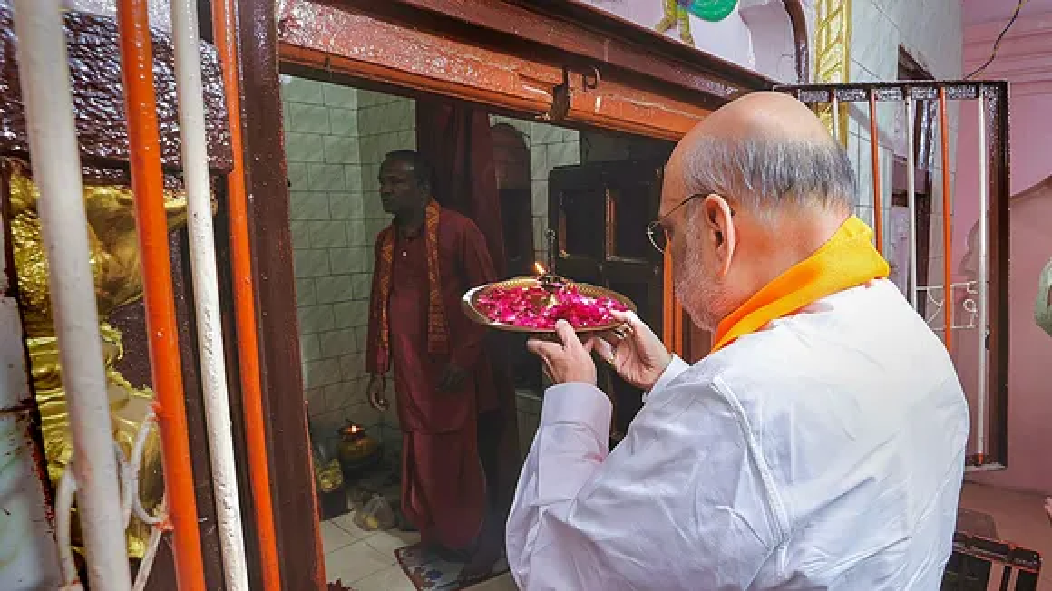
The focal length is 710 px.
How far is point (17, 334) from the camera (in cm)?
48.2
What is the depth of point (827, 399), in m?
0.603
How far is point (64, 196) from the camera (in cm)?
43.3
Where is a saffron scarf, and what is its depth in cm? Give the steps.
Pixel: (809, 281)
Edges: (711, 350), (871, 243)
Apparent span = √((871 - 711)² + (350 - 243)²) = 192 px
Real span ≈ 18.2 cm
Distance = focal length · real span / apparent span = 710 · 18.2 / 192 = 67.3 cm
